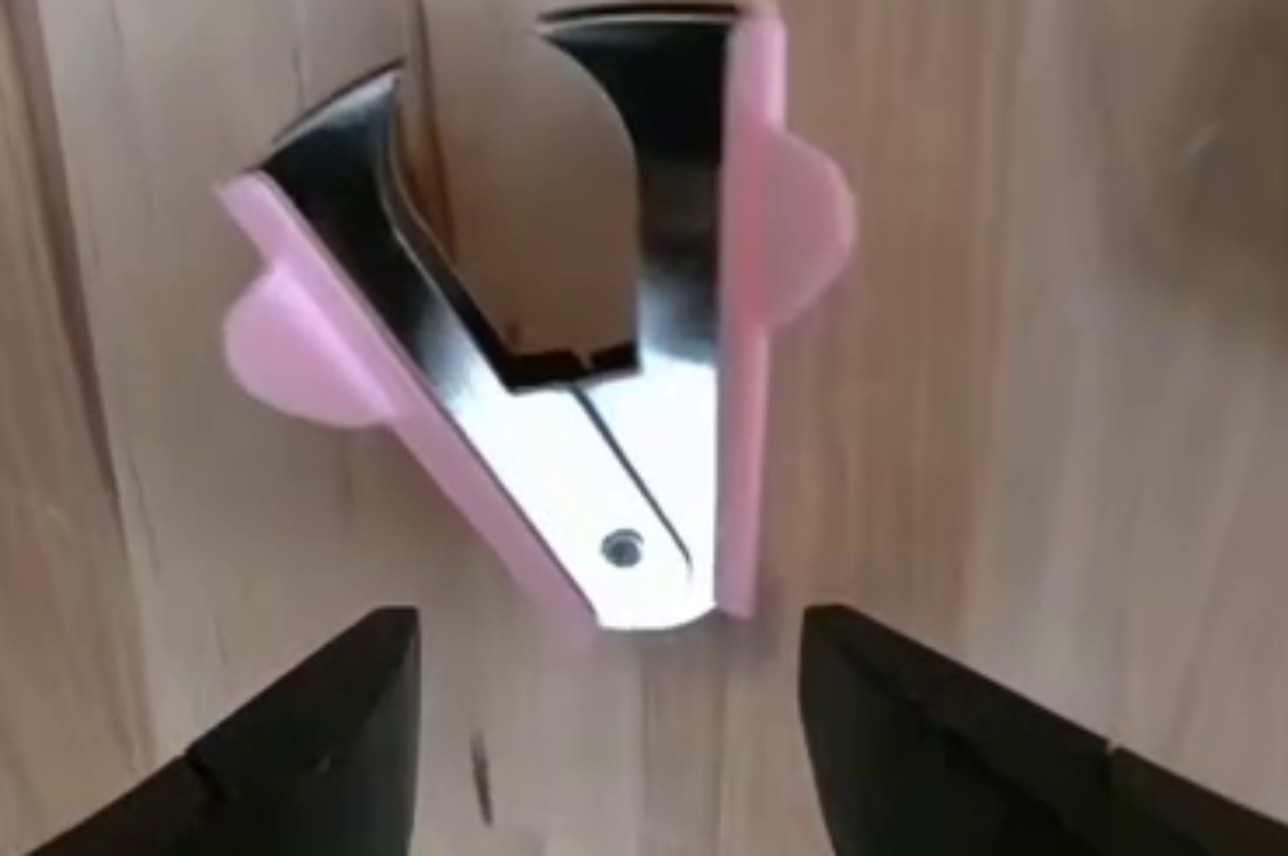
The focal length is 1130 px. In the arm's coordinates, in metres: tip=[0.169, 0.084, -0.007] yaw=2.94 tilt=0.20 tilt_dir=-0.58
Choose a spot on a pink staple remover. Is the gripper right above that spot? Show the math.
Pink staple remover: pixel (642, 468)
Spot straight below the gripper: (637, 614)
Error right in the picture ≈ 0.001 m
Error up in the picture ≈ 0.020 m
Picture right, in the arm's axes = (cos(yaw), sin(yaw)) = (cos(2.94), sin(2.94)) = (-0.980, 0.200)
Picture up, in the arm's axes = (-sin(yaw), cos(yaw)) = (-0.200, -0.980)
Move = error right × picture right + error up × picture up = 0.001 × (-0.980, 0.200) + 0.020 × (-0.200, -0.980) = (-0.005, -0.019) m
Target = tip + move = (0.169, 0.084) + (-0.005, -0.019) = (0.164, 0.065) m
Length of the move = √((-0.005)² + (-0.019)²) = 0.01965 m
Lined up (within 0.02 m)? 0.01965 < 0.02, so yes
